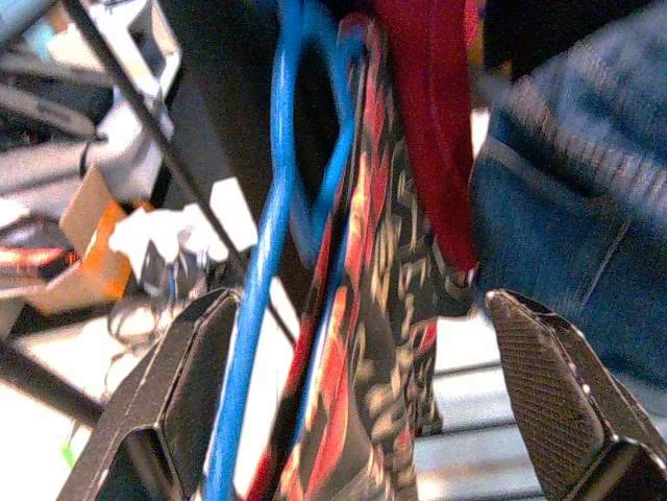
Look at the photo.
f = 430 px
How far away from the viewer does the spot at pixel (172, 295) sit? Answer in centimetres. 126.8
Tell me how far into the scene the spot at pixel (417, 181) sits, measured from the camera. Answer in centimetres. 31.9
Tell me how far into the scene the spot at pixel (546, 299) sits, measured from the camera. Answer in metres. 0.306
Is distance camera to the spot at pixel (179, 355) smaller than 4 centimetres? nope
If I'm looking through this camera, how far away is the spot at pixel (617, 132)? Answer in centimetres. 20.5
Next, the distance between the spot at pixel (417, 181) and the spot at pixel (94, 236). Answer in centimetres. 123.5
